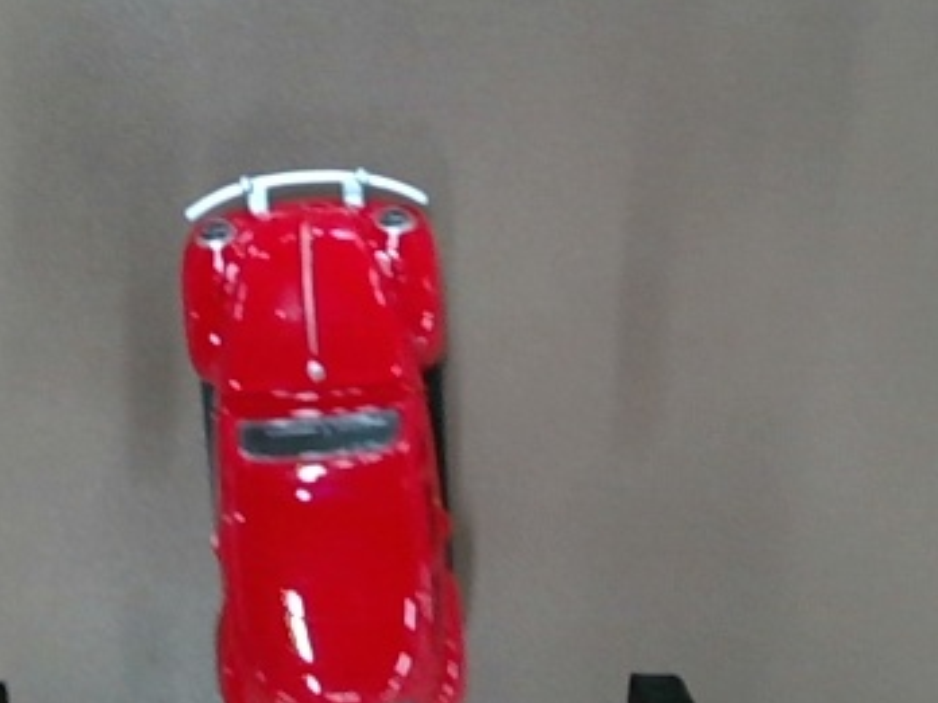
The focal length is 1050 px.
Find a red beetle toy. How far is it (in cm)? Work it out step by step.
Location: (322, 510)
Edges: (213, 489), (439, 470)
Size in the image = √((439 − 213)² + (489 − 470)²) = 227 px
Real size ≈ 3.8 cm
Distance from the camera = focal length × real size / size in the image = 1050 × 3.8 / 227 = 17.6 cm
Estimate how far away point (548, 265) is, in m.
0.20
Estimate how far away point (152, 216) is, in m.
0.20
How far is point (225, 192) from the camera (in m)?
0.19
